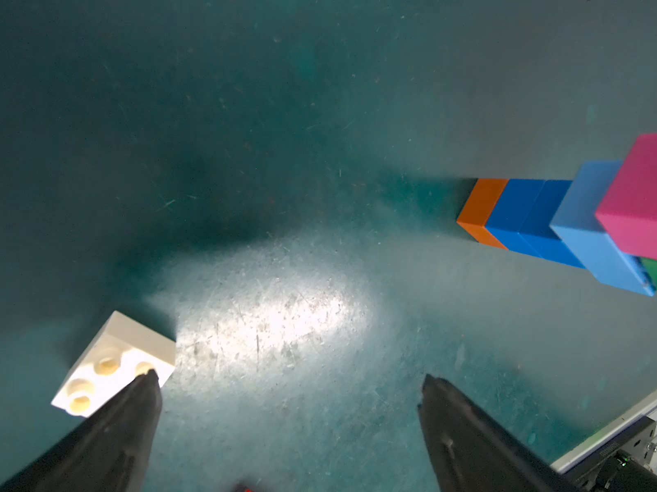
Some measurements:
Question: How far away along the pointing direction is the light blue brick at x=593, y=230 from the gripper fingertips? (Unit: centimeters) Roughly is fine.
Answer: 3

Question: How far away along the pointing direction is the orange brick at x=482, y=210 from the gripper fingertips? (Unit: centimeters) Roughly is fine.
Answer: 9

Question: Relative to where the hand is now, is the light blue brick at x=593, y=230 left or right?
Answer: right

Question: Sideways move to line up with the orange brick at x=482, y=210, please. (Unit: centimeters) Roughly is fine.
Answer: 11 to the right

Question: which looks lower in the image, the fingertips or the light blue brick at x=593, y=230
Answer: the fingertips

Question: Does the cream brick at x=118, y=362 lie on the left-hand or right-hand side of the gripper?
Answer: left

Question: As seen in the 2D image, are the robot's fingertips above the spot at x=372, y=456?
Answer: yes

